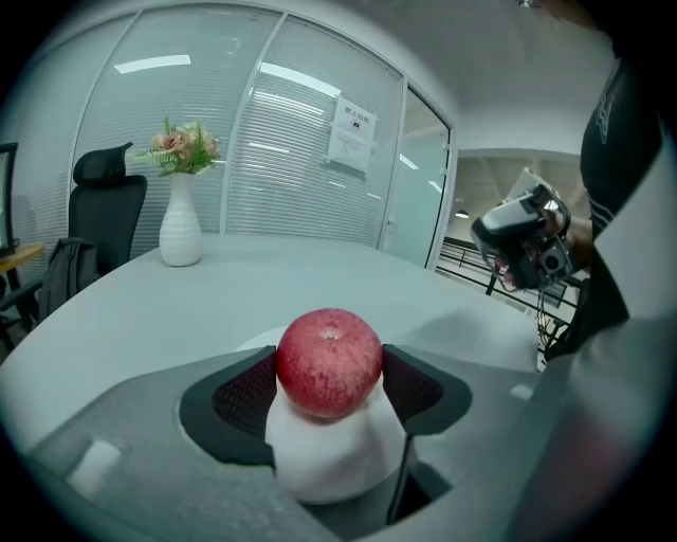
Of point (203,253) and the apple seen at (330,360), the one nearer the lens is the apple seen at (330,360).
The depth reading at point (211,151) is 23.3 cm.
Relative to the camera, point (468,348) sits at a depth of 17.9 cm.
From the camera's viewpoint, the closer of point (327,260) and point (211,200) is point (327,260).
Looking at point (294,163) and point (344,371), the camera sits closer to point (344,371).
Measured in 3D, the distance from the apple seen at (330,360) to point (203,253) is 51.1 cm.
